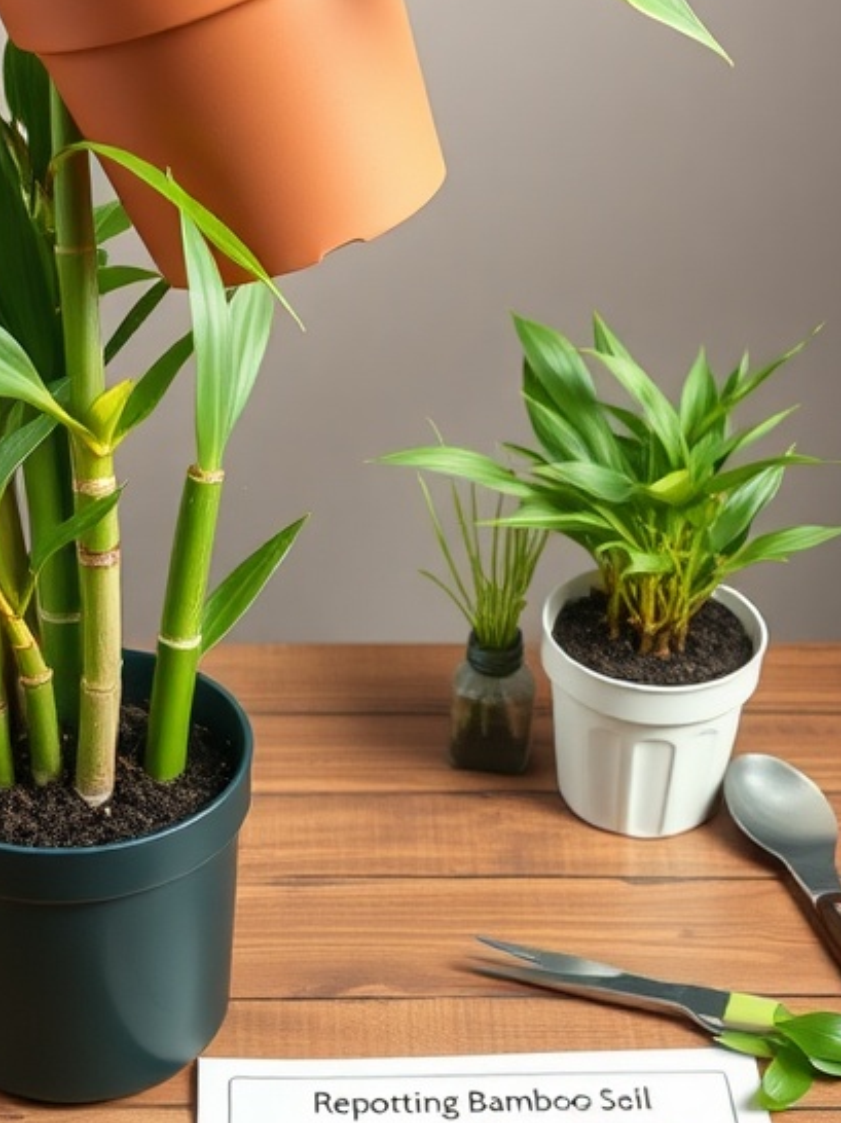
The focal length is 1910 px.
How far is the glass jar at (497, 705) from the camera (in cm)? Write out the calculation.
Edges: (517, 635), (512, 775)
Actual size ≈ 9.1 cm
Apparent size = √((517 − 512)² + (775 − 635)²) = 140 px
Distance = focal length × actual size / apparent size = 1910 × 9.1 / 140 = 124.2 cm
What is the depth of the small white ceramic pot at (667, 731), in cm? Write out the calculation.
Edges: (590, 574), (590, 826)
Actual size ≈ 15.4 cm
Apparent size = 826 − 574 = 252 px
Distance = focal length × actual size / apparent size = 1910 × 15.4 / 252 = 116.7 cm
